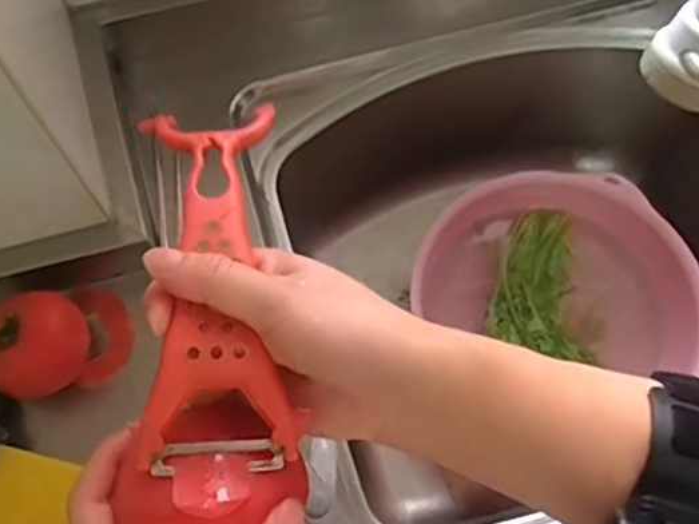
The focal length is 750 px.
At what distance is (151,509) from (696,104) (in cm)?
34.3

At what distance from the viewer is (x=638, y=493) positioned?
0.873ft

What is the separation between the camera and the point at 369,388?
0.907 ft

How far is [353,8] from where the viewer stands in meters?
0.902

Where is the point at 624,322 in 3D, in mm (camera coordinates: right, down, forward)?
(260, 57, 722)

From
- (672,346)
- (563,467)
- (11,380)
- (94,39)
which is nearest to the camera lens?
(563,467)

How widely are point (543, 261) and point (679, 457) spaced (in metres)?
0.465

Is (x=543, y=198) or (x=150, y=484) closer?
(x=150, y=484)

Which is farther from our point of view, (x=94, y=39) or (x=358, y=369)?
(x=94, y=39)

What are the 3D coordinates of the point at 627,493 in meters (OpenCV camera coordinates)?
(0.097, 0.081, 0.267)

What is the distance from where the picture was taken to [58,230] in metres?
0.501

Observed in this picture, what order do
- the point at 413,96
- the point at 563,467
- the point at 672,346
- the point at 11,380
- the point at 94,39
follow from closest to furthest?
1. the point at 563,467
2. the point at 11,380
3. the point at 94,39
4. the point at 672,346
5. the point at 413,96

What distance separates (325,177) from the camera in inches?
31.20

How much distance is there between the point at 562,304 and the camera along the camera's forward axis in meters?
0.717

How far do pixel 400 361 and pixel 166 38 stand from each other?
0.729 meters

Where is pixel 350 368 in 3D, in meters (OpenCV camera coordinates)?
(0.000, 0.039, 0.272)

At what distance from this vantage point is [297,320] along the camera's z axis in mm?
272

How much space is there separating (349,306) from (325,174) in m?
0.526

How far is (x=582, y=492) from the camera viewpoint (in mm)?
270

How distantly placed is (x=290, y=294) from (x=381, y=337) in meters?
0.037

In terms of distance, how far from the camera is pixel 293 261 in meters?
0.297

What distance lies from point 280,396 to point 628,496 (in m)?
0.128

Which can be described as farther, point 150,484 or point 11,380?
point 11,380
